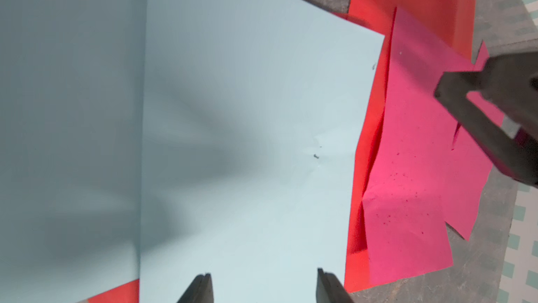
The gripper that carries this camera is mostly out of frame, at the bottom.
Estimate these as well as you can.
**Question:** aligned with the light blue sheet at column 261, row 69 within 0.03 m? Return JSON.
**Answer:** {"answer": false}

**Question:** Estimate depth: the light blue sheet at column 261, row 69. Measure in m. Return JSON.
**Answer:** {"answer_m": 0.127}

